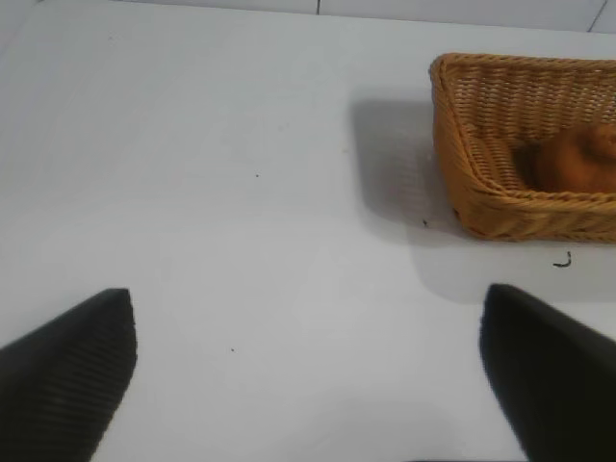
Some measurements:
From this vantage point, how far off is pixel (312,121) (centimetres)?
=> It's roughly 58.3 centimetres from the lens.
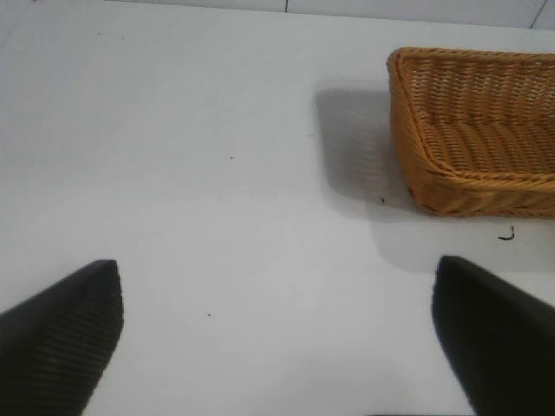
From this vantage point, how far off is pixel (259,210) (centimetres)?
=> It's roughly 47.9 centimetres from the lens.
